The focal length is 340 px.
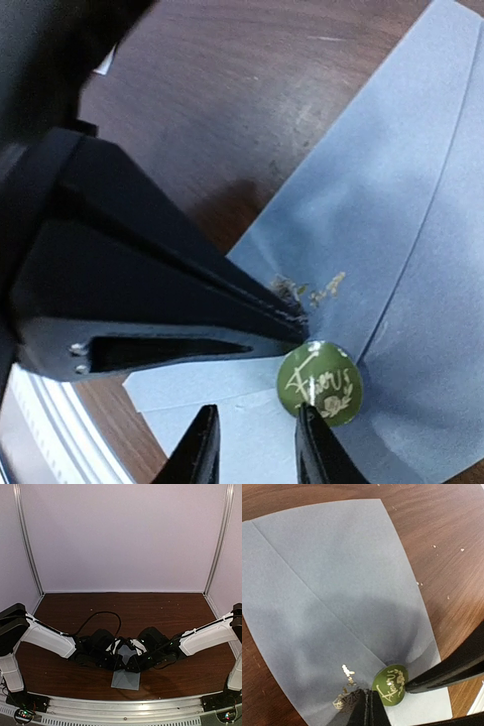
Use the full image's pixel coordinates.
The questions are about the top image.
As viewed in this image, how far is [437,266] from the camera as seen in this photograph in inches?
3.27

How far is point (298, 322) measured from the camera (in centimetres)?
10.0

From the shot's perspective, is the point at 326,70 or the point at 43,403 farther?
the point at 43,403

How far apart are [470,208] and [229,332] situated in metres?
0.072

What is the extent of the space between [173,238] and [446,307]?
0.074m

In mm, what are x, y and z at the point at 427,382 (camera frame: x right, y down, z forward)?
(53, 40, 82)

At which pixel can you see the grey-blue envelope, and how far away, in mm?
(429,252), 85 mm

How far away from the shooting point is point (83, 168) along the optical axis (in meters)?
0.068

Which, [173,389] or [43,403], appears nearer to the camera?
[173,389]

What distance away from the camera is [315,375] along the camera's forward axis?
100mm

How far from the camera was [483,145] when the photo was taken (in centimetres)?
7.6

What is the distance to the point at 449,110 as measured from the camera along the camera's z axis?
8.1cm

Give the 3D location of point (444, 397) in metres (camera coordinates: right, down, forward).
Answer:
(0.057, 0.045, 0.078)

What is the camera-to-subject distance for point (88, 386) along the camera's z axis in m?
0.186

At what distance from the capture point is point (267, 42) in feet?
0.396

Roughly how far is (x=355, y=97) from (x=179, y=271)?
0.253 feet

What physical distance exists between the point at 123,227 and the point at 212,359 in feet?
0.179
